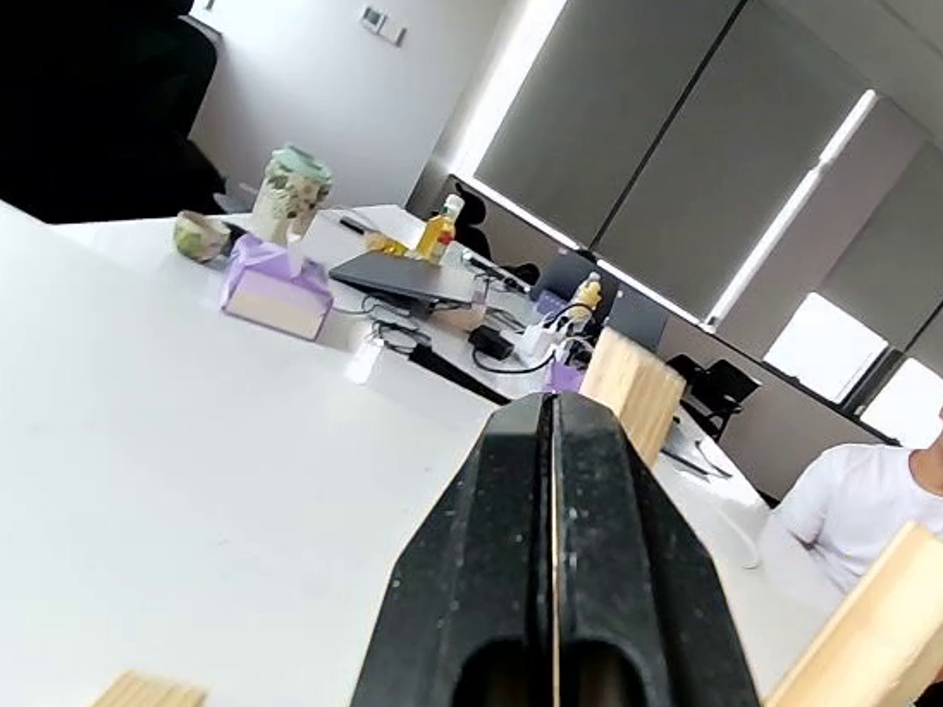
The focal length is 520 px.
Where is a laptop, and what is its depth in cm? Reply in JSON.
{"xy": [393, 286], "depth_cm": 87.6}
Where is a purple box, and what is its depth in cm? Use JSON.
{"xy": [274, 288], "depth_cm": 56.5}
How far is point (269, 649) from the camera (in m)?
0.268
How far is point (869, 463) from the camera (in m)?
1.163
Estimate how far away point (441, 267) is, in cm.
113.5
